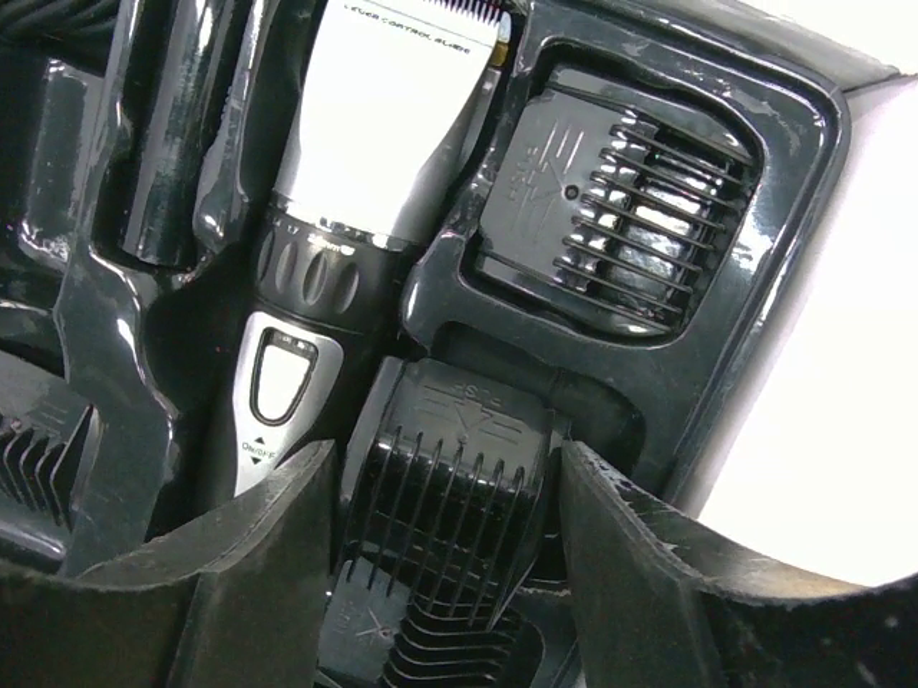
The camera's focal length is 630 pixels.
Query: Relative to my gripper, is the black comb attachment near (10, 416) on the left or the right?
Result: left
